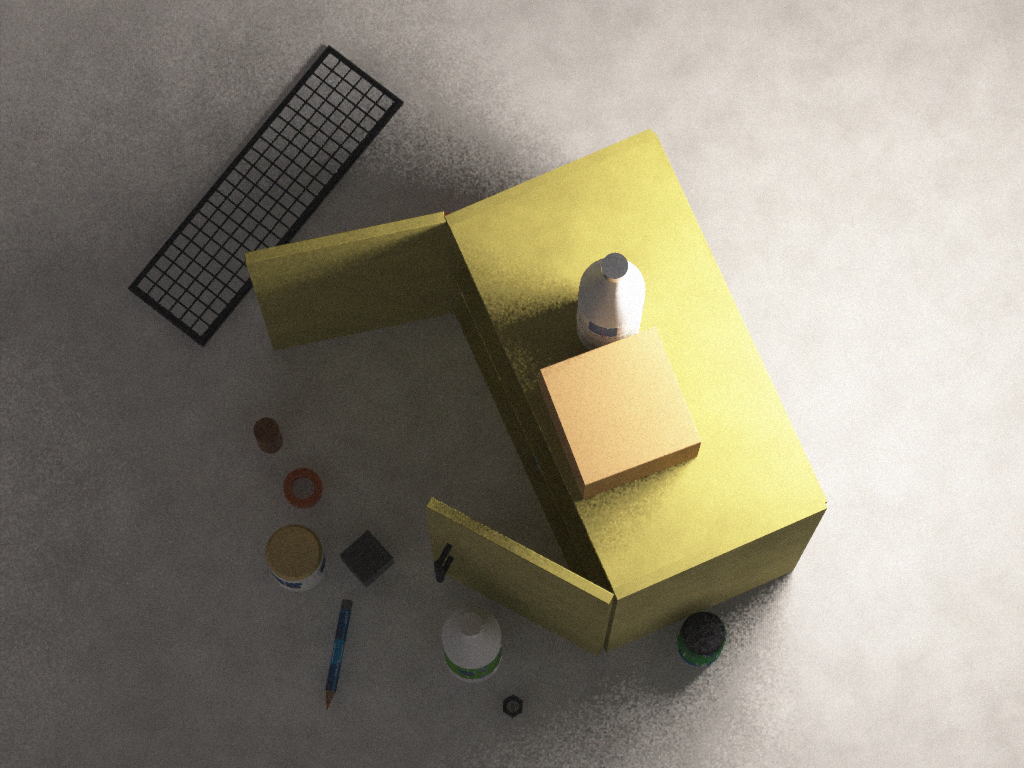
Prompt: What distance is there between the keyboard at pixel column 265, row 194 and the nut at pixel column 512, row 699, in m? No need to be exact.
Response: 0.8

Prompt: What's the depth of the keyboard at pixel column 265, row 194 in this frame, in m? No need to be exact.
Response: 4.7

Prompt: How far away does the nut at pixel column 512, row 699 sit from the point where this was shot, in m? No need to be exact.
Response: 4.5

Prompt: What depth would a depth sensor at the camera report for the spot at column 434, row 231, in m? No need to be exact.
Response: 4.2

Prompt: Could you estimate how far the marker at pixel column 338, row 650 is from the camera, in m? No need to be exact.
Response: 4.5

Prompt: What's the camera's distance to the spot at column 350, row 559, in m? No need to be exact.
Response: 4.5

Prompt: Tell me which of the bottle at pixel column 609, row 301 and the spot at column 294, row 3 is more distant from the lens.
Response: spot at column 294, row 3

